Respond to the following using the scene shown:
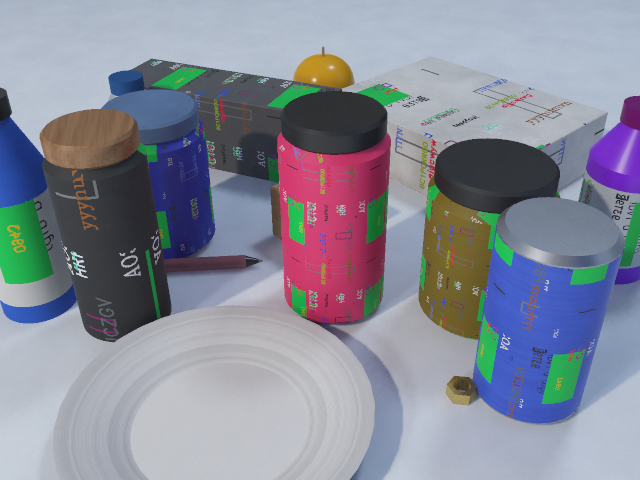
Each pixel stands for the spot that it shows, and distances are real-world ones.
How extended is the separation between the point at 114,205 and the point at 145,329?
92 mm

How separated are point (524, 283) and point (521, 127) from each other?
0.30 m

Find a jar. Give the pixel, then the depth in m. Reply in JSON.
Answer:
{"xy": [106, 220], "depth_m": 0.420}

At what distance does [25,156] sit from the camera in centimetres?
44.6

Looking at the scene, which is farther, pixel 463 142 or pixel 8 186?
pixel 463 142

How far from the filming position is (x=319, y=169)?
420 millimetres

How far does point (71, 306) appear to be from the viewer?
51.3cm

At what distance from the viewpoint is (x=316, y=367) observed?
44.2cm

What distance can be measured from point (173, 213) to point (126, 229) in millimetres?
103

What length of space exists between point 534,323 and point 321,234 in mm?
143

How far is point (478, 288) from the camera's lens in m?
0.45

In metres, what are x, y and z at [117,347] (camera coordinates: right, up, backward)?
(-0.129, -0.069, -0.449)

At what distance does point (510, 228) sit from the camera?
37.1 centimetres

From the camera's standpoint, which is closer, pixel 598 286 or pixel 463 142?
pixel 598 286

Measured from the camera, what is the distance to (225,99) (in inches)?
25.19

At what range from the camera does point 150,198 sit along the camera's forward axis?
17.37 inches

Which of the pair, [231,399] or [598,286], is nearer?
[598,286]

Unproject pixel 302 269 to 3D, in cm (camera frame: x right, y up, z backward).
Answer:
(-1.2, -2.0, -46.9)
